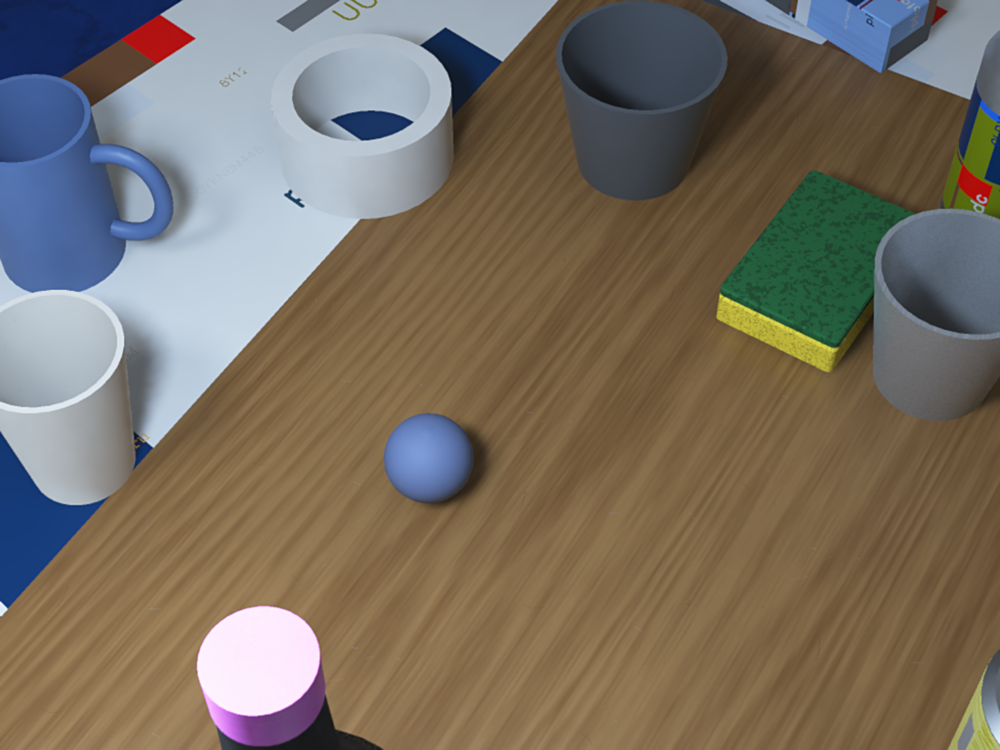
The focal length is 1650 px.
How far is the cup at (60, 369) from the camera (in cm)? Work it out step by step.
Physical span: about 10.5 cm
Edge pixels: (53, 290), (74, 504)
Span in the image = sqrt((74 - 53)^2 + (504 - 290)^2) = 215 px
Depth = focal length * physical span / span in the image = 1650 * 10.5 / 215 = 80.6 cm
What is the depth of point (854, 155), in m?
0.942
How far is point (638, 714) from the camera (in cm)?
72.7
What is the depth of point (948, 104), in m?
0.968
